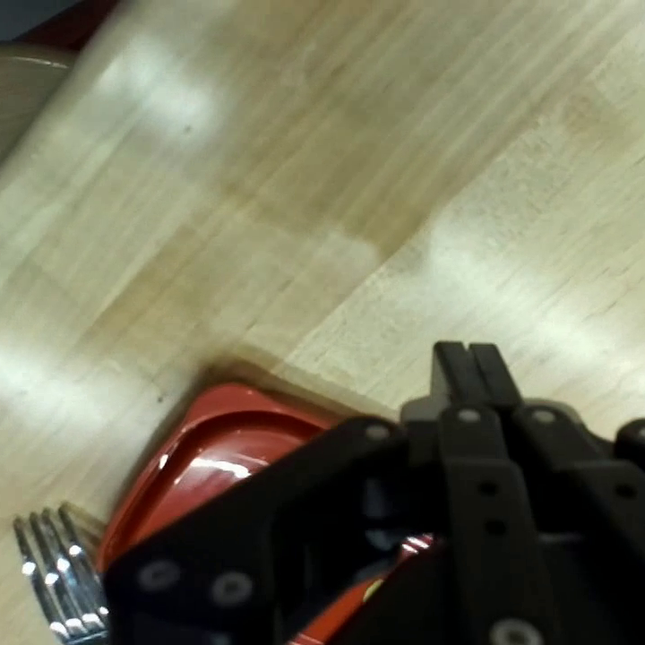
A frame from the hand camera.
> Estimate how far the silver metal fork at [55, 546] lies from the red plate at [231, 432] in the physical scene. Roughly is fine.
9 cm.
